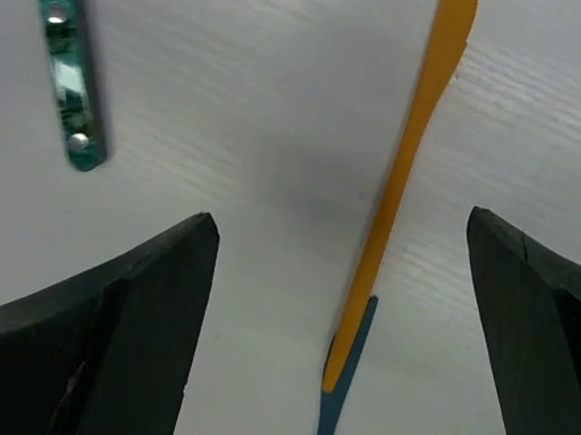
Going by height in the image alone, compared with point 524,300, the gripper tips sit higher.
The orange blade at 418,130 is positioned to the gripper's right.
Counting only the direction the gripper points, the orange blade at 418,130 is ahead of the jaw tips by 0.057 meters.
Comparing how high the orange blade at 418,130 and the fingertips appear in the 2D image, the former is higher.
